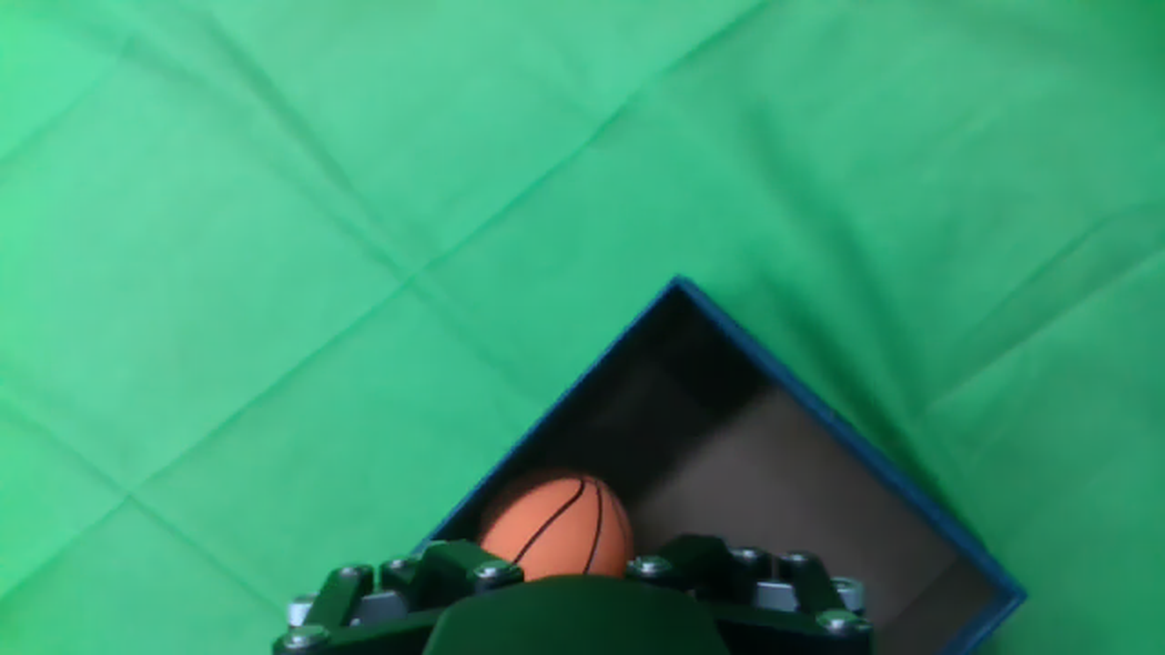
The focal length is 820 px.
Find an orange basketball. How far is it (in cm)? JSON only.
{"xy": [559, 530], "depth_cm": 29.4}
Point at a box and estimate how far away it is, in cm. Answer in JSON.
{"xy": [730, 461], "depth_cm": 34.0}
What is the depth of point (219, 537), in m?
0.387
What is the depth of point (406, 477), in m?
0.372
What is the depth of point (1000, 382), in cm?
32.7
